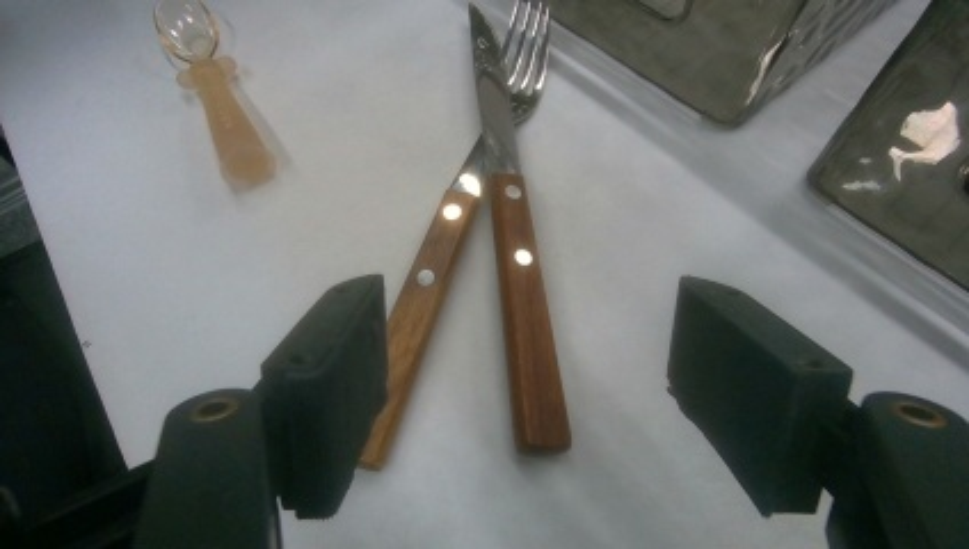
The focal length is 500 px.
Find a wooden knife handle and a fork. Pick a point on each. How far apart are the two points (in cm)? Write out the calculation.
Wooden knife handle: pixel (540, 415), depth ≈ 14.2 cm
Fork: pixel (421, 296), depth ≈ 16.2 cm
Offset across the image ≈ 4.9 cm
Depth offset = 16.2 - 14.2 = 2.0 cm
Distance = sqrt(offset across the image^2 + depth offset^2) = sqrt(4.9^2 + 2.0^2) = 5.3 cm
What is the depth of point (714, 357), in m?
0.086
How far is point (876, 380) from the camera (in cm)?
14.9
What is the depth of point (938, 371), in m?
0.149
